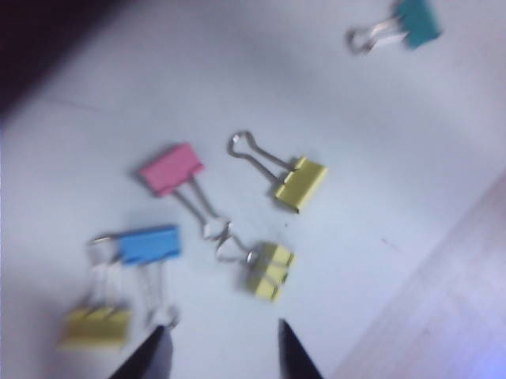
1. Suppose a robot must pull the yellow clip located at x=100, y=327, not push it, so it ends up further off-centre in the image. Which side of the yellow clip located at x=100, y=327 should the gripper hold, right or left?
left
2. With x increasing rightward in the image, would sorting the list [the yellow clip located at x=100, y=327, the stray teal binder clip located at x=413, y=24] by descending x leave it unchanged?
no
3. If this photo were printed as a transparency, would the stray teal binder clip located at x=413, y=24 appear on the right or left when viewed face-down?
left
